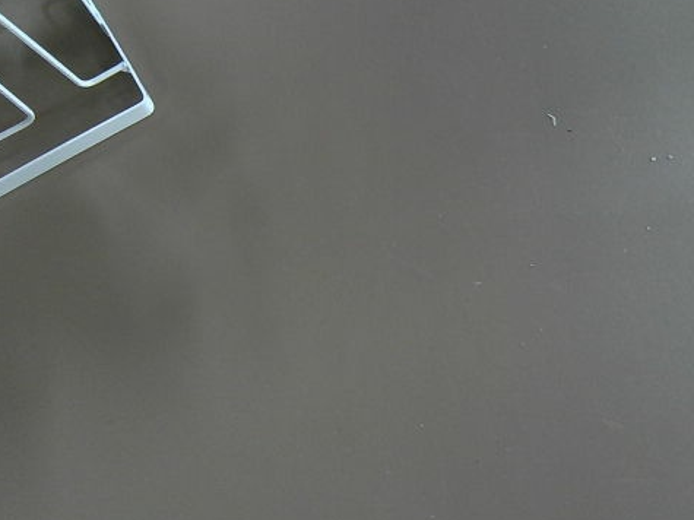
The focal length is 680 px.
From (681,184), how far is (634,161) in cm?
2.9

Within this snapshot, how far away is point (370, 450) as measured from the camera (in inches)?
13.57

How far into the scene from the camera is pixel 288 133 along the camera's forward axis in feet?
1.25

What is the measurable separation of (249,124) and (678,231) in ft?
0.80

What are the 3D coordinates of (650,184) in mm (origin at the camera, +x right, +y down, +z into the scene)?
(169, -42, 368)

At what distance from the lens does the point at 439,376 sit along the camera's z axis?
0.35m

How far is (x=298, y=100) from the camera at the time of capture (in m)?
0.38

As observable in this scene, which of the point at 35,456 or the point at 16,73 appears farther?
the point at 16,73

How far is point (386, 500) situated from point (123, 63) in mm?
270

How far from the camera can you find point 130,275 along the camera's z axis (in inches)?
14.43

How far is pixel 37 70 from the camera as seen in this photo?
390mm

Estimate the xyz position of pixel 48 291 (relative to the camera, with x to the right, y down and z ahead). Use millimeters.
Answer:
(-155, 16, 366)

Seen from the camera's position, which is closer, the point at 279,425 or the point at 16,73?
the point at 279,425

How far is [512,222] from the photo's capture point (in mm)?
366

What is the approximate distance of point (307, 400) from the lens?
13.80 inches

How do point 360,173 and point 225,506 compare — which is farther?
point 360,173

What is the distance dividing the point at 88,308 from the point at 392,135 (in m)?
0.19

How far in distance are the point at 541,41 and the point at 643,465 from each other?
0.24m

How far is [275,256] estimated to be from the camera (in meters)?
0.37

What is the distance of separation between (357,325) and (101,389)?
13.4 centimetres

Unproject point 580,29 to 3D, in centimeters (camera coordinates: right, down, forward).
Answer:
(13.7, -13.5, 38.8)
